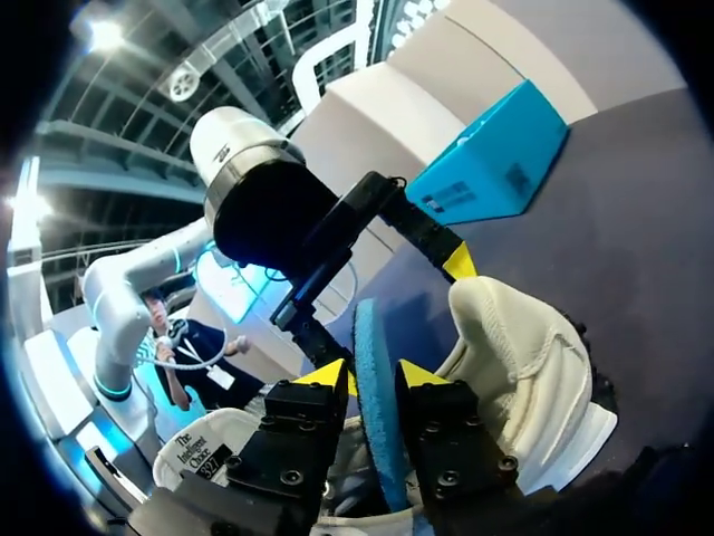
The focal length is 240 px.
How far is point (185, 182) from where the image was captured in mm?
3948

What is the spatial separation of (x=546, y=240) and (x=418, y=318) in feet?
0.743

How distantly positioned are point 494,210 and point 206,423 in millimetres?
453

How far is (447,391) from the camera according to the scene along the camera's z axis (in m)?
0.078

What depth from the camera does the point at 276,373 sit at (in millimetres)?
1984

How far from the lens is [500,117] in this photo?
275mm

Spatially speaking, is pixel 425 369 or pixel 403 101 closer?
pixel 425 369

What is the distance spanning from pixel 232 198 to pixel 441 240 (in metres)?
0.115

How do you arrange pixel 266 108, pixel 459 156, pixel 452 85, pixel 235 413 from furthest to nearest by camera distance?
pixel 266 108 → pixel 452 85 → pixel 459 156 → pixel 235 413

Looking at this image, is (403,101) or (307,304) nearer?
(307,304)

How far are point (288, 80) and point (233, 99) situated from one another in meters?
1.366

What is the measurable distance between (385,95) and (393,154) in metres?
0.560

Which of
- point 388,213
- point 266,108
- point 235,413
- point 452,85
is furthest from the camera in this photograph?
point 266,108

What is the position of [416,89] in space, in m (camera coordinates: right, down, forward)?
(0.386, -1.625, 1.569)

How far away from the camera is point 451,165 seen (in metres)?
0.350

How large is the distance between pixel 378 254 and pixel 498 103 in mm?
1607

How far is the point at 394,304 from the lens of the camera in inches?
20.07

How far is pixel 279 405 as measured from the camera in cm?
7.0

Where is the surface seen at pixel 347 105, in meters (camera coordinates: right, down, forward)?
(-0.186, -1.250, 1.402)

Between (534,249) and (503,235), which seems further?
(503,235)

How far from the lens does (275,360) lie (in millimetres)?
1951

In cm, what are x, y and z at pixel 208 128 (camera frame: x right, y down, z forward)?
(-18.6, -16.5, 17.8)

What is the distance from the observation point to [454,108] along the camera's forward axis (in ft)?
5.302
